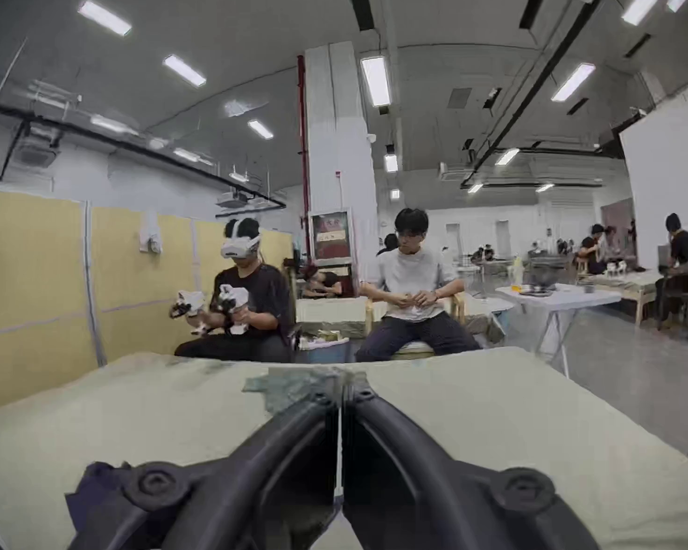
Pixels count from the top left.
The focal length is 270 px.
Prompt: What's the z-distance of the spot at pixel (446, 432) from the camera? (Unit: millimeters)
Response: About 550 millimeters

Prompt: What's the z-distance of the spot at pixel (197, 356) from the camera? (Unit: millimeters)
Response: About 1197 millimeters

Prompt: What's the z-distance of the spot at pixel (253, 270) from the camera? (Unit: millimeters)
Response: About 1435 millimeters

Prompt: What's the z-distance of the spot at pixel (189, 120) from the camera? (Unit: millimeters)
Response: About 5478 millimeters

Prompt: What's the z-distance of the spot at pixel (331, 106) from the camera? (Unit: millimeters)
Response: About 4083 millimeters

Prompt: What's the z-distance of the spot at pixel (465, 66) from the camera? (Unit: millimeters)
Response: About 4375 millimeters

